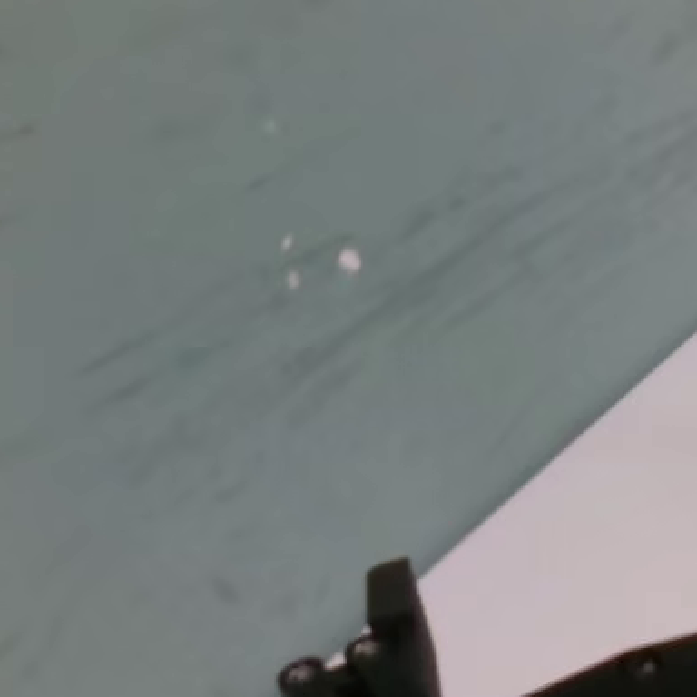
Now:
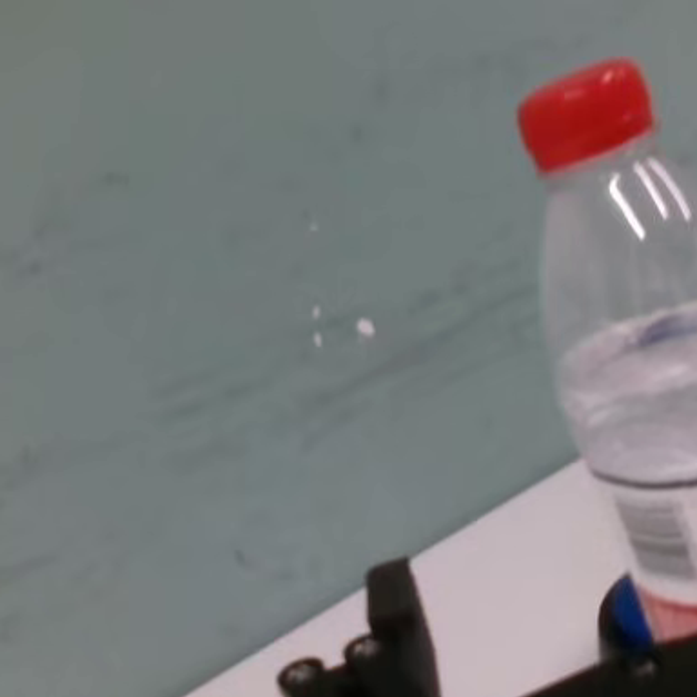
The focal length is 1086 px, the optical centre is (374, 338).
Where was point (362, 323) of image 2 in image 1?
[345, 255]
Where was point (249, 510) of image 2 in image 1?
[226, 529]
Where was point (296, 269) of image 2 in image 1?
[255, 181]
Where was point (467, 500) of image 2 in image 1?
[489, 480]
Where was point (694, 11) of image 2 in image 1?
out of view
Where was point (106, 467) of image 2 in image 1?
[18, 488]
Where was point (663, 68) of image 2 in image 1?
out of view
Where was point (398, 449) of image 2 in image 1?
[403, 422]
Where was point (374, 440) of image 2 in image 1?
[374, 412]
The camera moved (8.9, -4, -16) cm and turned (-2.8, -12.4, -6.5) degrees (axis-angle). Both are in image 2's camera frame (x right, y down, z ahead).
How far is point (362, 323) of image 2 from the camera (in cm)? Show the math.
In image 1: (345, 255)
Lens distortion: small
Without the rotation = (345, 255) rotated by (2.8, 12.4, 6.5) degrees = (596, 210)
Shift in x = 596 - 362 = 234 px
Pixels from centre = 596 - 374 = 222 px
Depth = (focal length × move right - pixels from centre × move ahead) / shift = (1086 × 8.9 - 222 × (-16)) / 234 = (9665.4 - (-3552)) / 234 = 13217.4 / 234 = 56.5 cm
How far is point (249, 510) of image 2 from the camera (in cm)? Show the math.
In image 1: (226, 529)
Lens distortion: small
Without the rotation = (226, 529) rotated by (2.8, 12.4, 6.5) degrees = (445, 469)
Shift in x = 445 - 249 = 196 px
Pixels from centre = 445 - 374 = 71 px
Depth = (focal length × move right - pixels from centre × move ahead) / shift = (1086 × 8.9 - 71 × (-16)) / 196 = (9665.4 - (-1136)) / 196 = 10801.4 / 196 = 55.1 cm
